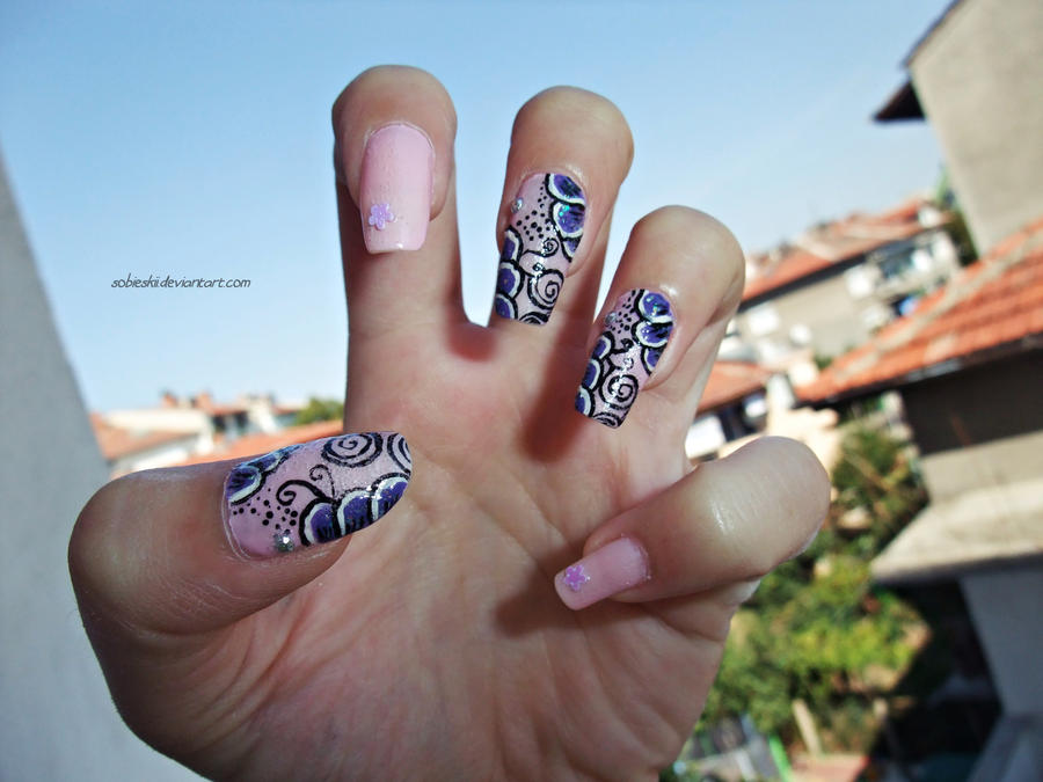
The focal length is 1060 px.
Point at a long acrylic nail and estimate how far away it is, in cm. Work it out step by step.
Pixel: (315, 490)
Endpoints: (225, 523), (410, 458)
Size in the image = sqrt((410 - 225)**2 + (523 - 458)**2) = 196 px
Actual size ~ 2.2 cm
Distance from the camera = focal length * actual size / size in the image = 1060 * 2.2 / 196 = 11.9 cm
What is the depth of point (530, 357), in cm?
13.2
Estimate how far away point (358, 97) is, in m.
0.125
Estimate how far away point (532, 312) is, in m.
0.127
